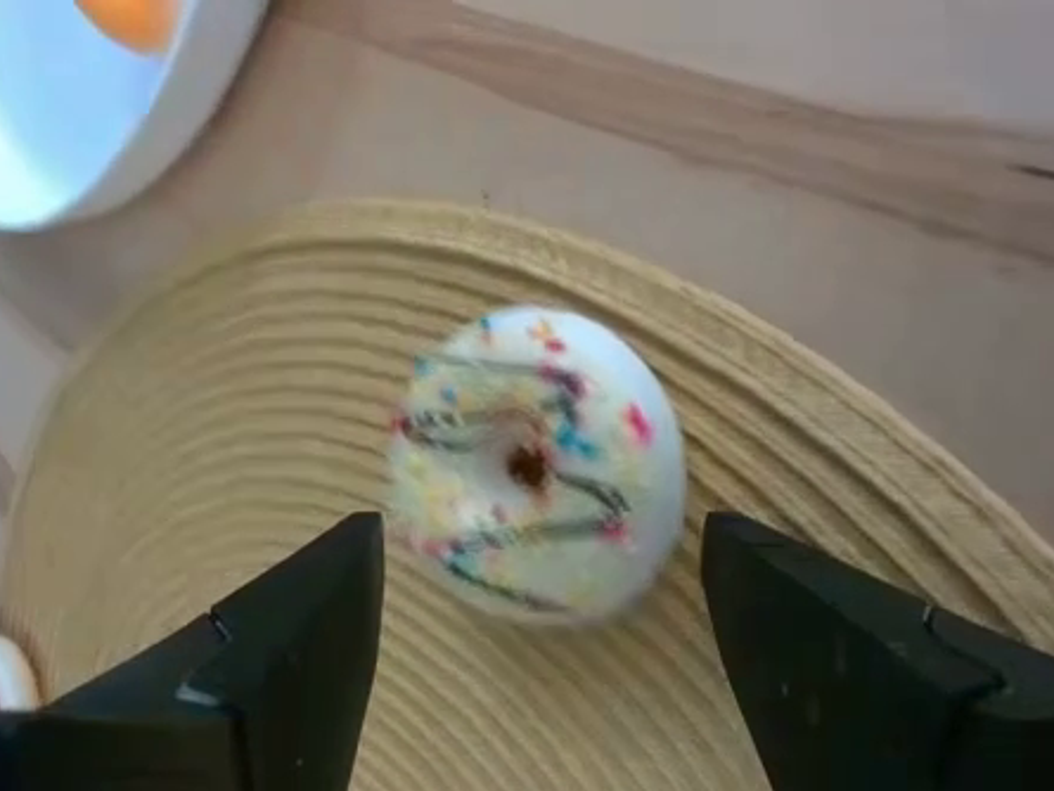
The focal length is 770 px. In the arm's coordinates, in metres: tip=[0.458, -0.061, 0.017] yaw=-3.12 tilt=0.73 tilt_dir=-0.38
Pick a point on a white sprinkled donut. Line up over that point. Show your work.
White sprinkled donut: at (538, 496)
Where the gripper would land: (562, 552)
Error right in the picture ≈ -0.005 m
Error up in the picture ≈ 0.007 m
Picture right, in the arm's axes = (cos(yaw), sin(yaw)) = (cos(-3.12), sin(-3.12)) = (-1.000, -0.022)
Picture up, in the arm's axes = (-sin(yaw), cos(yaw)) = (0.022, -1.000)
Move = error right × picture right + error up × picture up = -0.005 × (-1.000, -0.022) + 0.007 × (0.022, -1.000) = (0.005, -0.007) m
Target = tip + move = (0.458, -0.061) + (0.005, -0.007) = (0.463, -0.068) m
Length of the move = √(0.005² + (-0.007)²) = 0.009 m
Lined up before the move (within 0.02 m)? 0.009 < 0.02, so yes
